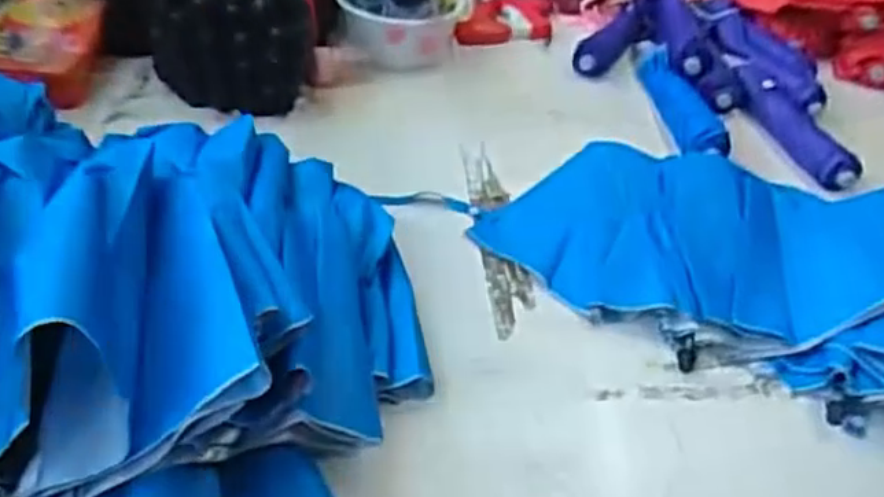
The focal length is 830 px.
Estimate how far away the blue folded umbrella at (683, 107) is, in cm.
109.5
